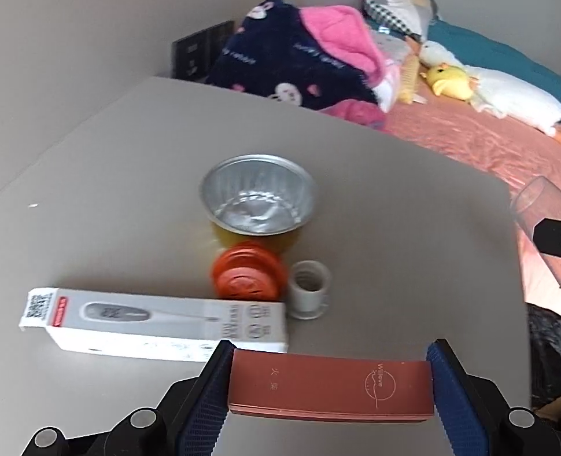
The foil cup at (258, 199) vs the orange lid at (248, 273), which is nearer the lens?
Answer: The orange lid
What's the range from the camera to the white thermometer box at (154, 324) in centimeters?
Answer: 17.8cm
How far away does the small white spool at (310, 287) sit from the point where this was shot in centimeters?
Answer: 21.7cm
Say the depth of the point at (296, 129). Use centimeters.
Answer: 37.6cm
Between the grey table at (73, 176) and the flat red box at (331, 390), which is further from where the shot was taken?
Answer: The grey table
